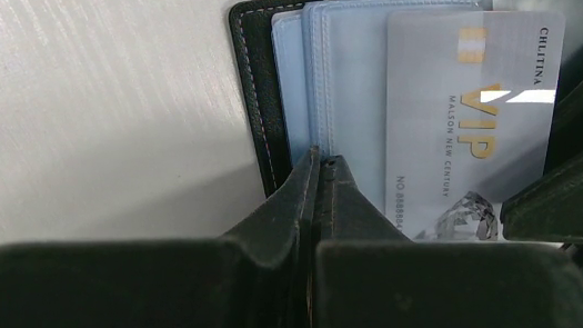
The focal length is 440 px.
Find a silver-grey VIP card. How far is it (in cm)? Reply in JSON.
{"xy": [471, 75], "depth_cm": 13.4}
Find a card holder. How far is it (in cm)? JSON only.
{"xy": [249, 17], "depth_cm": 13.3}
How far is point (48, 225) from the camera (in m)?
0.12
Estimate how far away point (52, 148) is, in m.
0.11
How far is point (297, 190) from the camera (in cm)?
10.7
